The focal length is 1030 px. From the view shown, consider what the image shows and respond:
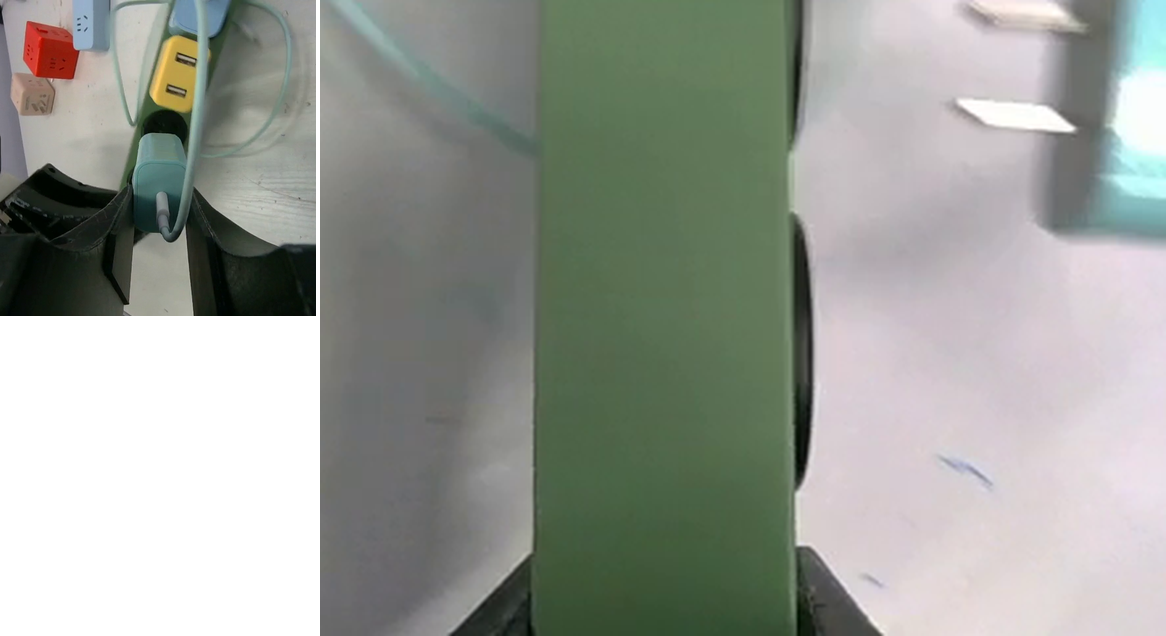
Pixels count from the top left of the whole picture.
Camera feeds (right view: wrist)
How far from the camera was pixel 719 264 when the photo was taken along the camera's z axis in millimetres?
112

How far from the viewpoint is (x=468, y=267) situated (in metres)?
0.17

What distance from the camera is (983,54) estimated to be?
0.27 m

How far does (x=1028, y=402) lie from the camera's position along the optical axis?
289 mm

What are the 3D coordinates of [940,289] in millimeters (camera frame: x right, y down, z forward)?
(50, -7, 261)

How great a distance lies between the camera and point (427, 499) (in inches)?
6.48

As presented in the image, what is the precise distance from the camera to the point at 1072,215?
133 mm

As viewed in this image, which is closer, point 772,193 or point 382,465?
point 772,193

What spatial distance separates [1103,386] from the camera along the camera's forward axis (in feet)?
1.05

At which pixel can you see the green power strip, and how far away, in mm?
[669,278], 112 mm

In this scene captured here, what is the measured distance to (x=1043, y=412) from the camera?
29.5 cm

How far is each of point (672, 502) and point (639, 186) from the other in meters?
0.03

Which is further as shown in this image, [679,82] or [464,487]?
[464,487]

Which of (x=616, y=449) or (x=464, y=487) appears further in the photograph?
(x=464, y=487)

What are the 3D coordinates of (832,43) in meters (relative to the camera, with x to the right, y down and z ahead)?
(0.020, -0.060, 0.232)

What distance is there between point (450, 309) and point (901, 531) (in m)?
0.13

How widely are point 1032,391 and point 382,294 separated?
0.632ft

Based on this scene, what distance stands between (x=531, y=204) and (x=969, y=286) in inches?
5.19
